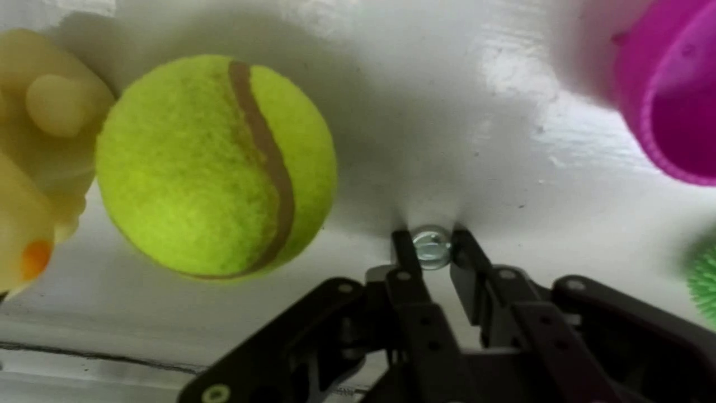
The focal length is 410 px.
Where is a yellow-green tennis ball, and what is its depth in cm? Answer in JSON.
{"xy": [217, 155], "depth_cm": 9.3}
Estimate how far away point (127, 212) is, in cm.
9.6
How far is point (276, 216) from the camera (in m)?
0.101
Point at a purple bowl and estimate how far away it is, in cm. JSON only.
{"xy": [662, 115], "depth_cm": 12.6}
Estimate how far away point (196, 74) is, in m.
0.097
